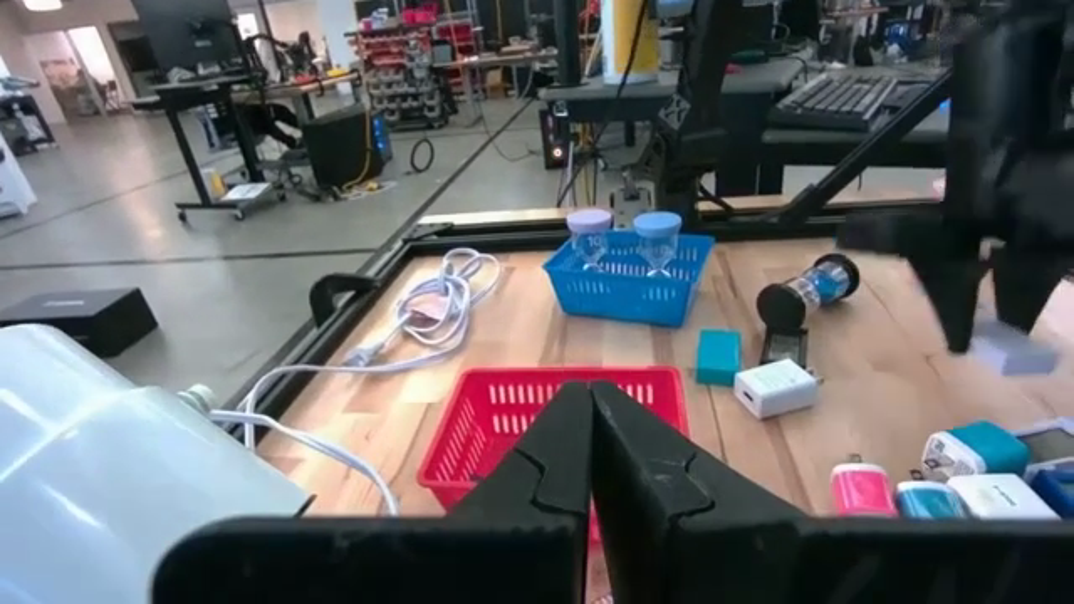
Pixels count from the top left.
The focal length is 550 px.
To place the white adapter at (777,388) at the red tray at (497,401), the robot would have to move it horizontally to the left in the image.
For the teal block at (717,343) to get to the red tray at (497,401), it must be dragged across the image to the left.
